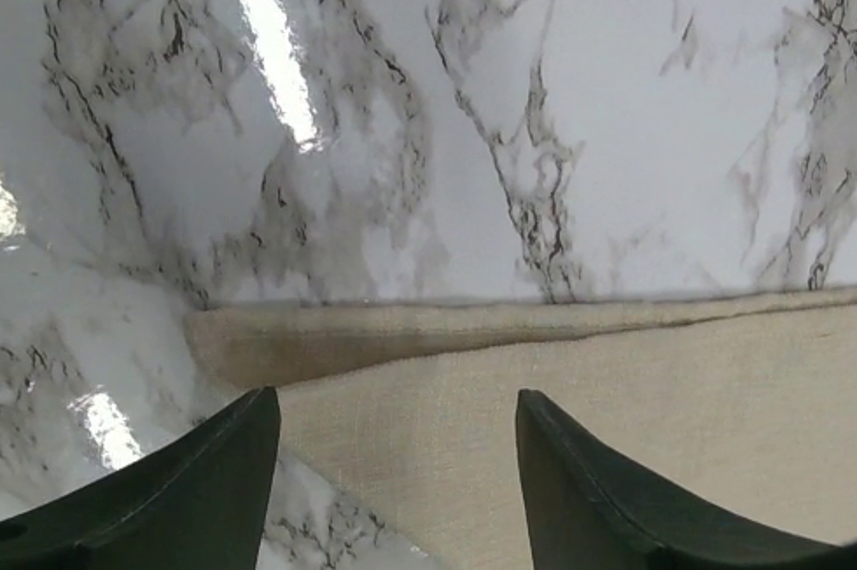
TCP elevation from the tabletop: 2 inches
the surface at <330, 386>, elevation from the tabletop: 0 inches
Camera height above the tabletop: 7 inches
